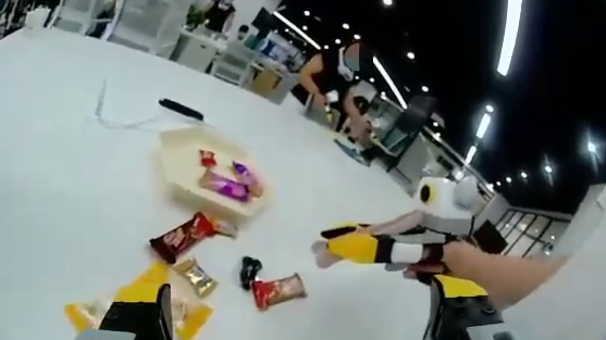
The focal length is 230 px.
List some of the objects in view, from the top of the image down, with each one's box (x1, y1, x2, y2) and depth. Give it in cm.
- black monitor: [251, 8, 276, 38]; 316.2 cm
- white office chair: [210, 41, 259, 86]; 271.6 cm
- black monitor: [397, 96, 436, 133]; 186.8 cm
- beige tray: [160, 127, 270, 222]; 35.3 cm
- red wrapped candy: [199, 150, 217, 168]; 37.6 cm
- purple wrapped candy: [233, 162, 263, 198]; 40.1 cm
- purple wrapped candy: [199, 169, 249, 202]; 33.2 cm
- red wrapped candy: [150, 213, 217, 264]; 20.9 cm
- yellow candy wrapper: [173, 259, 218, 298]; 20.3 cm
- red wrapped candy: [251, 274, 307, 311]; 23.5 cm

